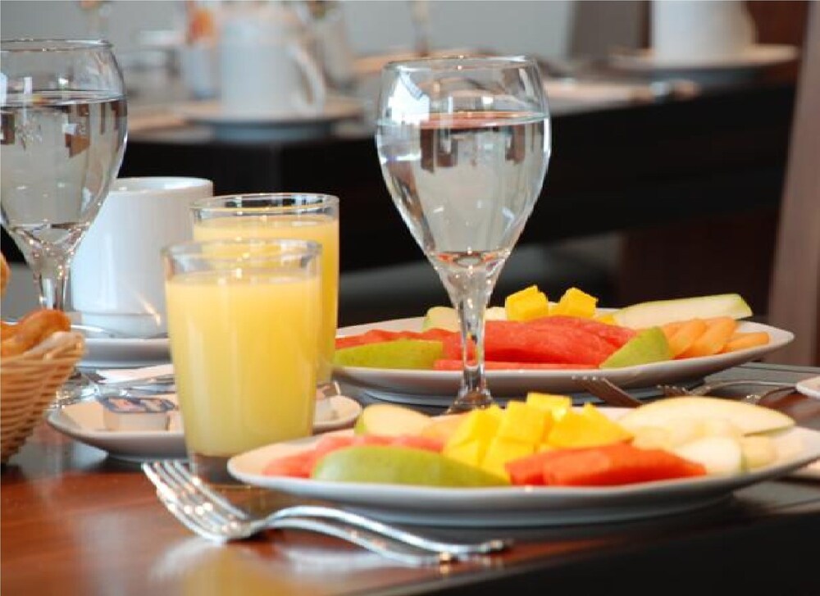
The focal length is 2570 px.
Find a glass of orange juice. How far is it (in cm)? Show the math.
Pixel: (242, 343)
Edges: (234, 483), (250, 240)
Size in pixels = √((250 - 234)² + (483 - 240)²) = 244 px
True size ≈ 11.0 cm
Distance from the camera = focal length × true size / size in pixels = 2570 × 11.0 / 244 = 115.9 cm
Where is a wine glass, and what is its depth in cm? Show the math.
Pixel: (464, 177)
Edges: (459, 56), (474, 406)
Size in pixels = √((474 - 459)² + (406 - 56)²) = 350 px
True size ≈ 16.5 cm
Distance from the camera = focal length × true size / size in pixels = 2570 × 16.5 / 350 = 121.2 cm
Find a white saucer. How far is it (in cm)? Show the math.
Pixel: (160, 441)
Edges: (56, 429), (357, 416)
Size in pixels = √((357 - 56)² + (429 - 416)²) = 301 px
True size ≈ 14.3 cm
Distance from the camera = focal length × true size / size in pixels = 2570 × 14.3 / 301 = 122.1 cm
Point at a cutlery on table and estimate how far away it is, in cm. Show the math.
Pixel: (309, 519)
Edges: (158, 493), (509, 545)
Size in pixels = √((509 - 158)² + (545 - 493)²) = 355 px
True size ≈ 15.0 cm
Distance from the camera = focal length × true size / size in pixels = 2570 × 15.0 / 355 = 108.6 cm
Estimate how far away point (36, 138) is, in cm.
131.0
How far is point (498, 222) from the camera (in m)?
1.225
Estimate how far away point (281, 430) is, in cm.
117.5
